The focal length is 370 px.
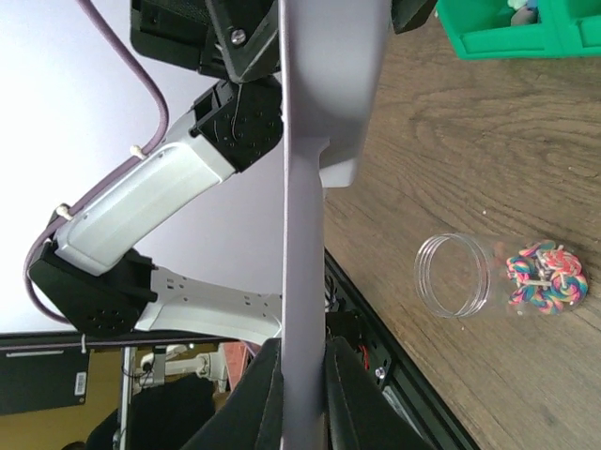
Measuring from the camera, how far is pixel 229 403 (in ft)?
0.197

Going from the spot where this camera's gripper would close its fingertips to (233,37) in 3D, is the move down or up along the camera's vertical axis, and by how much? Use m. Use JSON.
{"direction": "up", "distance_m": 0.130}

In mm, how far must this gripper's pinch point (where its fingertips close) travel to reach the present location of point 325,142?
61

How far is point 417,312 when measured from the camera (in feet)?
1.550

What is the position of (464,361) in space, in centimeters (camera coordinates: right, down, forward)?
(18.0, 14.9, 39.6)

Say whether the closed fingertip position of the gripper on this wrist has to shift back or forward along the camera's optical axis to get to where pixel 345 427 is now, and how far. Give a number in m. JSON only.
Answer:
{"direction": "back", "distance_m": 0.040}

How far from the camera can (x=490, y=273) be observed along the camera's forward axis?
0.817 feet

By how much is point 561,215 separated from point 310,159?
30.4 cm

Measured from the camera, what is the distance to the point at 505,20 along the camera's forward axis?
0.360m

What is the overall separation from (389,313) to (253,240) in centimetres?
39.0

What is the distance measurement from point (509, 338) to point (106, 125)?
676 mm

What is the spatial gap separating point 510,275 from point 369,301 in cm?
32.6

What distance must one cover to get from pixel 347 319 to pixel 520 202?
1.031ft

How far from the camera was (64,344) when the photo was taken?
780 mm

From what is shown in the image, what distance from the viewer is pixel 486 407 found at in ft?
1.201

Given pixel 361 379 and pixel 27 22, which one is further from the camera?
pixel 27 22

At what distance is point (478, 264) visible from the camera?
0.812 feet

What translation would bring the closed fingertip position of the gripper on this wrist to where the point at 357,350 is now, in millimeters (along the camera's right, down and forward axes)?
(90, 162, 477)

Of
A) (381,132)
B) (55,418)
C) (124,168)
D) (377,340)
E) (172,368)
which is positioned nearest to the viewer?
(124,168)

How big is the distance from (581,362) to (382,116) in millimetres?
411

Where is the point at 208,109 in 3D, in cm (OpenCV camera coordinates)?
(-7.9, -10.1, 31.8)

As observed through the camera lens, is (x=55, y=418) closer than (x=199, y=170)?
No

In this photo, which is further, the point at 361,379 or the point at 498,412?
the point at 498,412

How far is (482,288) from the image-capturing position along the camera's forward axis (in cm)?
24.6

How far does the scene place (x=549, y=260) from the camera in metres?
0.289

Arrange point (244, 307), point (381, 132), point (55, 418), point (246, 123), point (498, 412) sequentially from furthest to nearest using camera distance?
1. point (55, 418)
2. point (381, 132)
3. point (244, 307)
4. point (498, 412)
5. point (246, 123)

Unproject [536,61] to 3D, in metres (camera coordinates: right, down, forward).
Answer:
(0.222, -0.153, 0.337)
